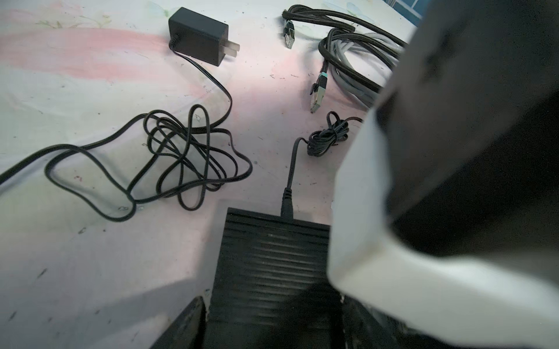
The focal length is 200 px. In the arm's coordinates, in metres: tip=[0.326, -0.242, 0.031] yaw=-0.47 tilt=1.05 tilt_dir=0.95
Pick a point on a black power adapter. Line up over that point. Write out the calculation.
Black power adapter: at (199, 36)
Where the gripper would land: (270, 304)
Gap right in the picture ≈ -0.071 m
Gap up in the picture ≈ 0.213 m
Picture right, in the arm's axes = (cos(yaw), sin(yaw)) = (cos(-0.47), sin(-0.47)) = (0.892, -0.453)
Picture up, in the arm's axes = (-sin(yaw), cos(yaw)) = (0.453, 0.892)
Move = gap right × picture right + gap up × picture up = -0.071 × (0.892, -0.453) + 0.213 × (0.453, 0.892) = (0.033, 0.222) m
Target = tip + move = (0.326, -0.242) + (0.033, 0.222) = (0.359, -0.020) m
Length of the move = √(0.033² + 0.222²) = 0.224 m
Lined up to begin with (within 0.02 m)? 0.224 ≥ 0.02, so no
